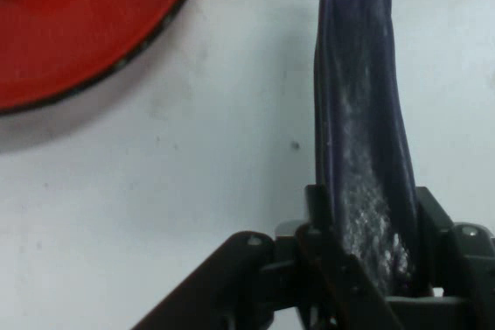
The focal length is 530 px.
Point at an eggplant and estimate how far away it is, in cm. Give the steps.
Location: (364, 165)
Edge pixels: (315, 107), (398, 100)
Size in pixels = √((398 - 315)² + (107 - 100)²) = 83 px
Physical size ≈ 2.9 cm
Depth = focal length · physical size / size in pixels = 530 · 2.9 / 83 = 18.5 cm
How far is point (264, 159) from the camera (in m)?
0.285
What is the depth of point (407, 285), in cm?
15.4
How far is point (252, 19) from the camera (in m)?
0.302
